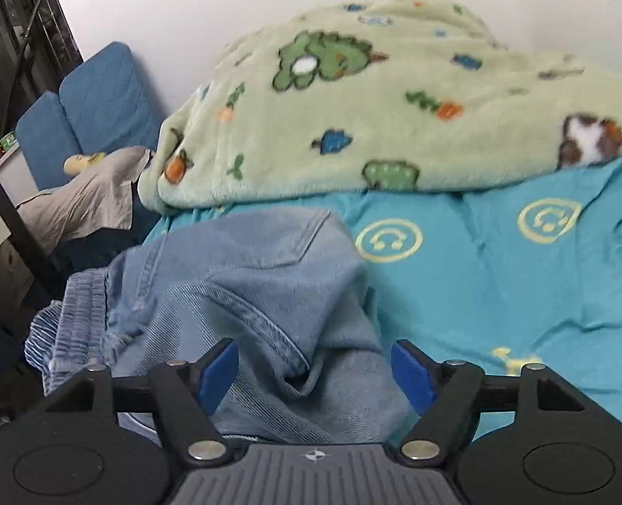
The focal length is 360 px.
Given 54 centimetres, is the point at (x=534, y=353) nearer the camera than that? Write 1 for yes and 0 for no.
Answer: 1
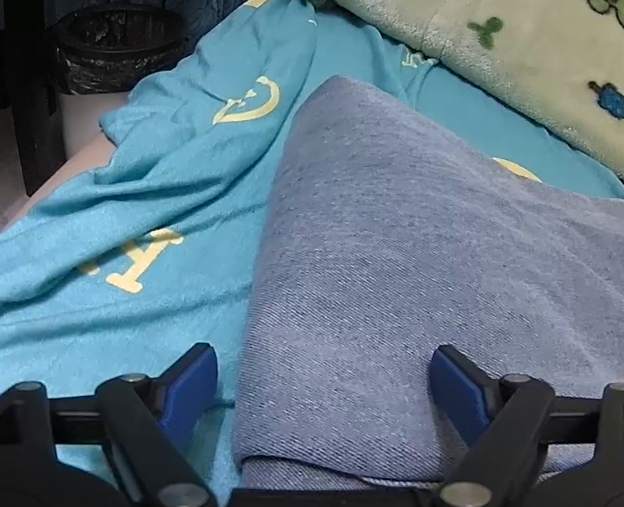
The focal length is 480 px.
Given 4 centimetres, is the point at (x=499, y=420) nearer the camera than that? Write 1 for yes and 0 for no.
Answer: 0
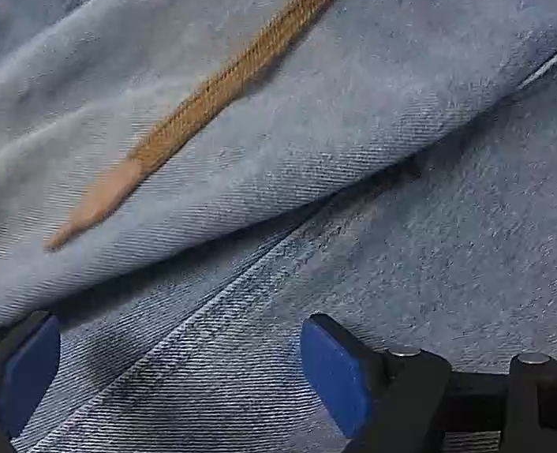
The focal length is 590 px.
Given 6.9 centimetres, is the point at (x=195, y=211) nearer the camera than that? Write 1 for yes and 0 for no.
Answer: 0
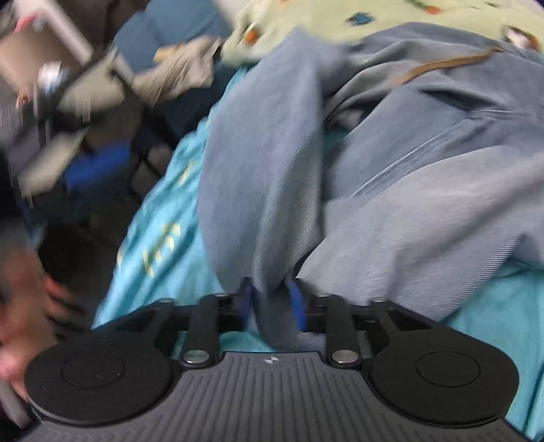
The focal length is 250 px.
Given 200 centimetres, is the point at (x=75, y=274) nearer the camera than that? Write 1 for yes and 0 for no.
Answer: 1
